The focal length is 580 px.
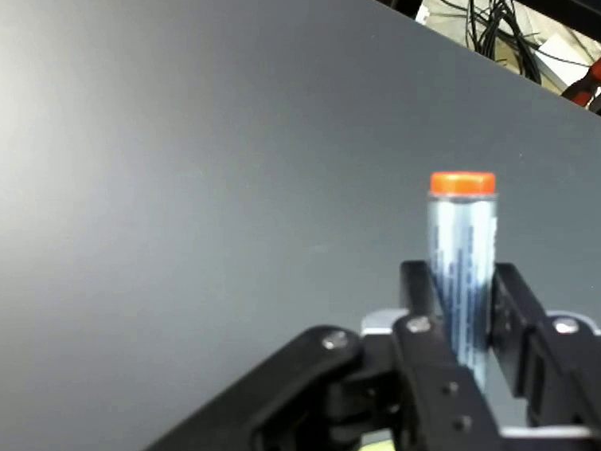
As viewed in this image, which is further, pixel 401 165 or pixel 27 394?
pixel 401 165

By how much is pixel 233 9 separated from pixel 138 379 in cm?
23.9

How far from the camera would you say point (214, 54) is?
376 mm

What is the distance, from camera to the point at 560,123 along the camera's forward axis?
39.0 cm

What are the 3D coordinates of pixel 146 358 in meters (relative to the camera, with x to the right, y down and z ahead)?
(-0.077, 0.067, 0.303)

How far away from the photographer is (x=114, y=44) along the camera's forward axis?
14.57 inches

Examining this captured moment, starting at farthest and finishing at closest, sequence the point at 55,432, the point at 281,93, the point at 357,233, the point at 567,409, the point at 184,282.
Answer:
the point at 281,93, the point at 357,233, the point at 184,282, the point at 55,432, the point at 567,409

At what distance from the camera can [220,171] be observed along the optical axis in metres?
0.347

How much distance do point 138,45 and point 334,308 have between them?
202 mm

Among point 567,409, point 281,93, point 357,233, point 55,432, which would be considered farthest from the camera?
point 281,93

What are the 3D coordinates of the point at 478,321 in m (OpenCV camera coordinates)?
(0.050, 0.027, 0.159)

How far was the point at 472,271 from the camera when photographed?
15.6 centimetres

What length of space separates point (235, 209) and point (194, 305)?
2.33 inches

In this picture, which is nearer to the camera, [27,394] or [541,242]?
[27,394]

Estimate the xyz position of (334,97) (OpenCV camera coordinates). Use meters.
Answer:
(0.022, -0.082, 0.375)

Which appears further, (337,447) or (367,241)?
(367,241)

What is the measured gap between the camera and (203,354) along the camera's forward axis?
1.006 ft

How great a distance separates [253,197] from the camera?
1.125ft

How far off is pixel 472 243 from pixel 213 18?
0.287 metres

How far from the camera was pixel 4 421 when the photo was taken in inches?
11.26

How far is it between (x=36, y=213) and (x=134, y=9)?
146 mm

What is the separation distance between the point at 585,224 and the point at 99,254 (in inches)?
11.54

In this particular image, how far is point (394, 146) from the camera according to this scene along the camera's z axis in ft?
1.205
